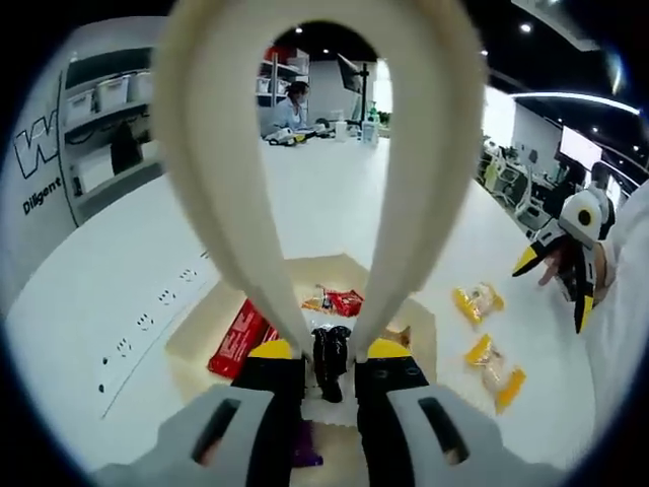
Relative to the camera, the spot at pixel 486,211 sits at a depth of 45.0 centimetres.
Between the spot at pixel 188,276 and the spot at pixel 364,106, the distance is 198.0 centimetres.
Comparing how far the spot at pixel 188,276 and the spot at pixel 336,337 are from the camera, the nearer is the spot at pixel 336,337.
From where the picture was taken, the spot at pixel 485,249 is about 30.5 centimetres away.
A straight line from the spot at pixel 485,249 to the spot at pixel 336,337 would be 34.0 centimetres long.
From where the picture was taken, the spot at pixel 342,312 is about 17.0 centimetres away.
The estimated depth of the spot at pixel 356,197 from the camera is 43.6 centimetres.
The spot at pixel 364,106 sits 163.9 centimetres from the camera.
